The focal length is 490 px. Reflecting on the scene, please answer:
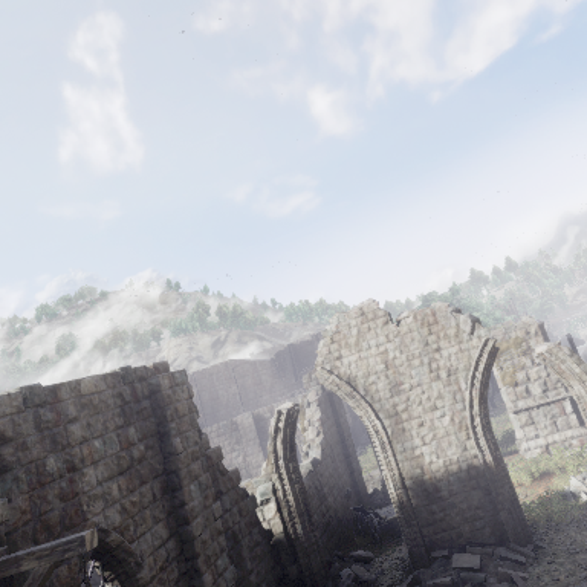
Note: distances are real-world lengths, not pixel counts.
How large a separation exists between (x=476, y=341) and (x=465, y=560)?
5.64 metres

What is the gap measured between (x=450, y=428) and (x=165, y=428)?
7.73 m

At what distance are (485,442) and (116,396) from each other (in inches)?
379

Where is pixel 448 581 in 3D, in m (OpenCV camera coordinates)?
(4.00, 7.21, 12.65)

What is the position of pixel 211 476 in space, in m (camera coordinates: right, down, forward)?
(-1.98, 4.67, 13.48)

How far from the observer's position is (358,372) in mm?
15020

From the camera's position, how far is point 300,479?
51.4 feet

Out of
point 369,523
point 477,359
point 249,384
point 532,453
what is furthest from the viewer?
point 249,384

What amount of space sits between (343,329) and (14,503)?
9239mm

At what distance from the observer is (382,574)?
15.6m

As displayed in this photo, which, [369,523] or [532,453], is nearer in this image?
[369,523]

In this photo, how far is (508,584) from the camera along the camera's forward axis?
11.9 m

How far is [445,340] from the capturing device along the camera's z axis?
14.2 m

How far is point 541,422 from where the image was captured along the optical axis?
22520mm

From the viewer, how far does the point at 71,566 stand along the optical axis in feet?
29.2

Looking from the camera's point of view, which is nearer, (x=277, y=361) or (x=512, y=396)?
(x=512, y=396)

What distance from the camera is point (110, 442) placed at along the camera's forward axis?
34.4ft

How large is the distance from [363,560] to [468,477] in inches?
213

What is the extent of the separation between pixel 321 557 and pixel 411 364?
20.6 feet

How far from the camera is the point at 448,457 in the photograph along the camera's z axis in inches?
553

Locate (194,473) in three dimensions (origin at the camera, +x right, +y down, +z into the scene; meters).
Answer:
(-2.18, 4.15, 12.23)

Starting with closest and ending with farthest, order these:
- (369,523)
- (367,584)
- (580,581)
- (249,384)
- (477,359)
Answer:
(580,581)
(477,359)
(367,584)
(369,523)
(249,384)

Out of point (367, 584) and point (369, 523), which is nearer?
point (367, 584)
